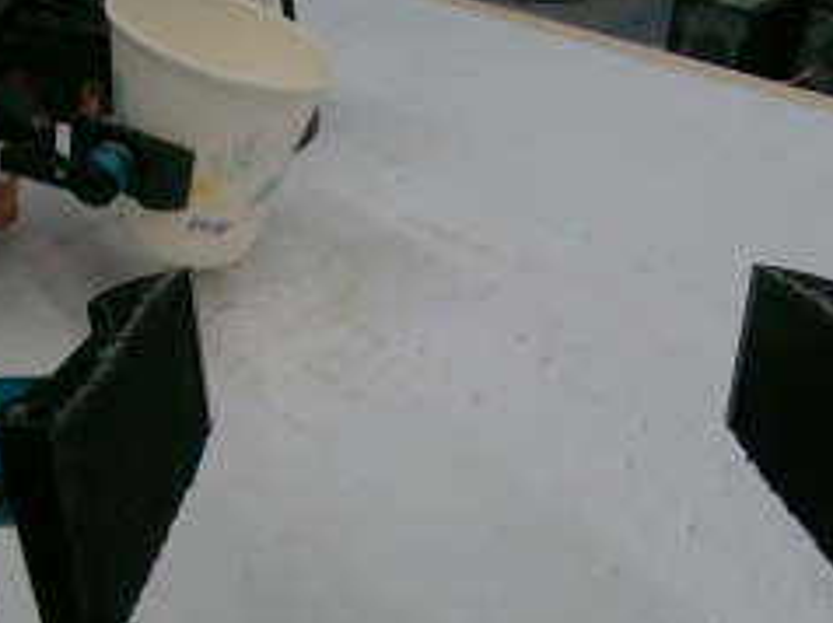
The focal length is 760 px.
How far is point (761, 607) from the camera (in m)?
0.202
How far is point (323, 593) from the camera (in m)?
0.207
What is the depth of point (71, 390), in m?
0.074
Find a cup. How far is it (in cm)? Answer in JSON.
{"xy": [246, 103], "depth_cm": 24.4}
